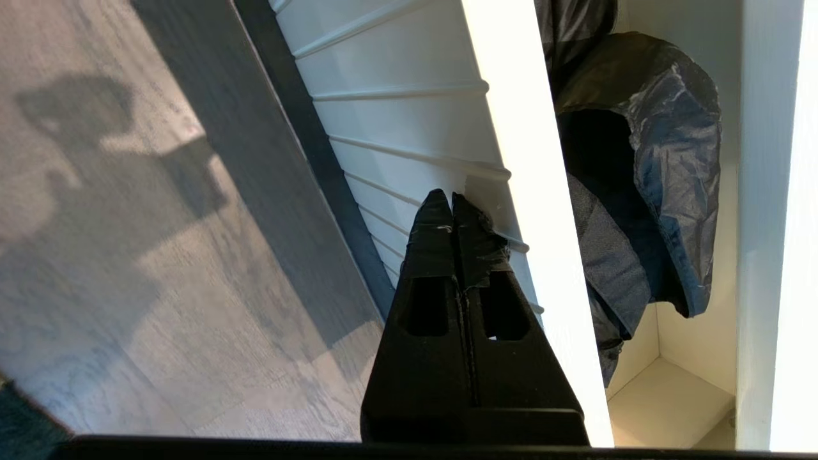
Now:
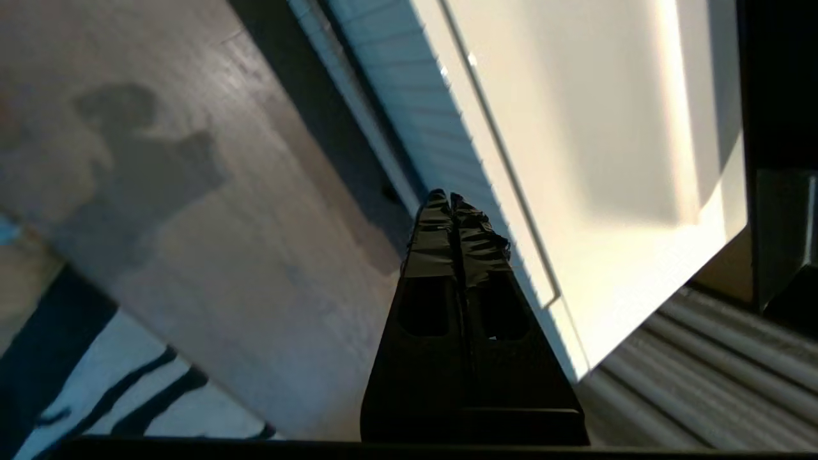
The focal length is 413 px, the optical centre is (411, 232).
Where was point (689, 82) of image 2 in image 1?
out of view
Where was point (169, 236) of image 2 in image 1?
[159, 342]
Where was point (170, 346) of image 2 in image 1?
out of view
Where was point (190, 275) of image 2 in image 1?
[177, 393]
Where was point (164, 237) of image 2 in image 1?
[152, 344]
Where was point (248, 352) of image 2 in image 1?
out of view
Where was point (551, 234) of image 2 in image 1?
out of view
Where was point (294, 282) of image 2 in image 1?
[309, 401]
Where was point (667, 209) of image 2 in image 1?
out of view
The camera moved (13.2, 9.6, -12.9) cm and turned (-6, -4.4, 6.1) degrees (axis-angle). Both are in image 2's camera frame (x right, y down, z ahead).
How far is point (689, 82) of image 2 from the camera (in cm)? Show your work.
In image 1: out of view, so can't triangulate
Estimated depth ≈ 40.2 cm
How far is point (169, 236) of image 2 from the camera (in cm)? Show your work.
In image 1: (159, 342)
Lens distortion: small
Without the rotation = (159, 342) rotated by (6, 4.4, -6.1) degrees = (216, 316)
Parallax in y = 316 − 236 = 80 px
Pixels from centre = 316 − 232 = 84 px
Depth = (focal length × move down − pixels from centre × move ahead) ÷ parallax = (413 × 9.6 − 84 × (-12.9)) ÷ 80 = (3964.8 − (-1083.6)) ÷ 80 = 5048.4 ÷ 80 = 63.1 cm
